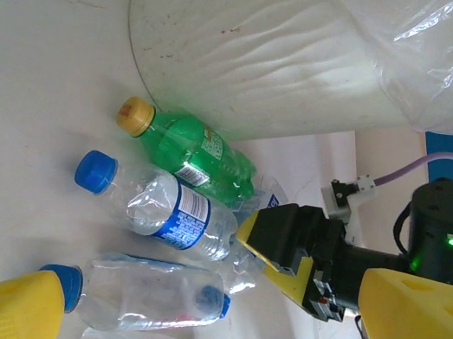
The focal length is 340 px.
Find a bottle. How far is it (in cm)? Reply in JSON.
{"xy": [141, 195], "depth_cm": 26.5}
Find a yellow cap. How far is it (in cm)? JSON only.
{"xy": [136, 114], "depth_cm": 27.4}
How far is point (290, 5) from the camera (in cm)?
20.8
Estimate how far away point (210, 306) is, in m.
0.296
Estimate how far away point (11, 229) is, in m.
0.236
